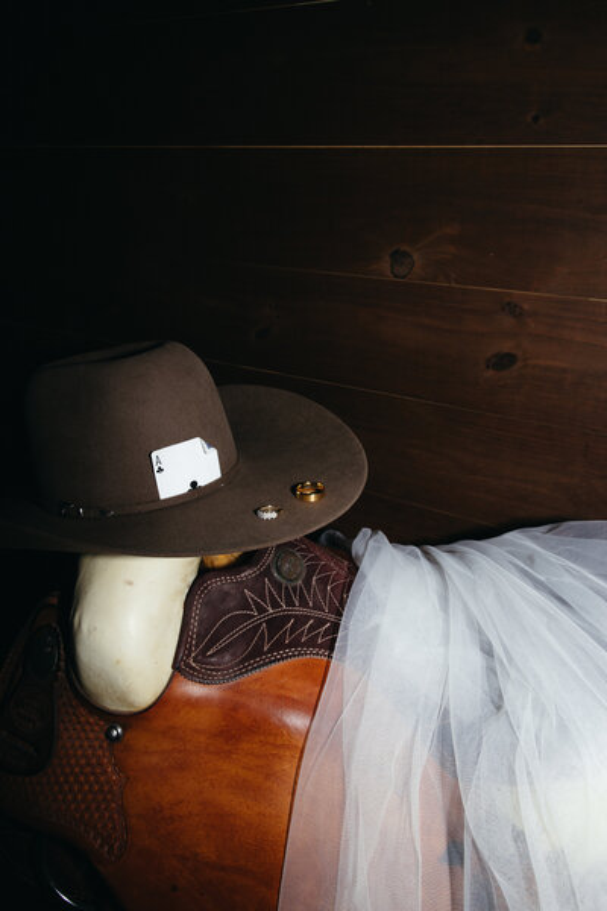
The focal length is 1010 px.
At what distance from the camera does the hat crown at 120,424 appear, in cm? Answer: 88.8 centimetres.
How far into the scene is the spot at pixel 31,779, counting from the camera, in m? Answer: 0.914 metres.
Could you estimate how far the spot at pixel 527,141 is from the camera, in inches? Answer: 42.2 inches.
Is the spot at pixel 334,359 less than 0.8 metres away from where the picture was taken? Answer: No.
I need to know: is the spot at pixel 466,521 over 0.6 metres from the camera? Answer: Yes.
